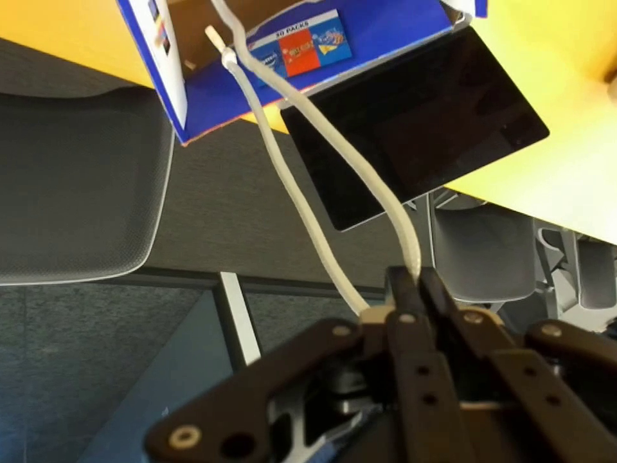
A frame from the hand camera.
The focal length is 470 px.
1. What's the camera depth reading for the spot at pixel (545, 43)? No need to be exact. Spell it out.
seventy-six centimetres
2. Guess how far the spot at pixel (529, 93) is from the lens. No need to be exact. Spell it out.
eighty-four centimetres
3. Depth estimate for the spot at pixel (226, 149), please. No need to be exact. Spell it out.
one hundred ninety-three centimetres
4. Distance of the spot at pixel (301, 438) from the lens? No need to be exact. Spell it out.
eleven centimetres
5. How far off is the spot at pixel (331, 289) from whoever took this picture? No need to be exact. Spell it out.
three hundred twelve centimetres
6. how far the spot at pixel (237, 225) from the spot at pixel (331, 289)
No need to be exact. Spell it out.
one hundred two centimetres
